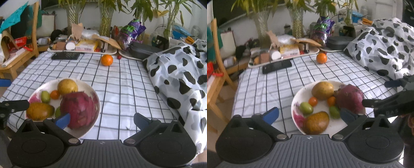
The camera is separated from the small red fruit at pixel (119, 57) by 18 inches.
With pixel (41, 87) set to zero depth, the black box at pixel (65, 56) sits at 8 inches.
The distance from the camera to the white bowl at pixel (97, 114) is 8 inches.
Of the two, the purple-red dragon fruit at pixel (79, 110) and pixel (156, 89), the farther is pixel (156, 89).
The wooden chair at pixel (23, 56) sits 23 inches from the camera.
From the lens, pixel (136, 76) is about 15 inches away.
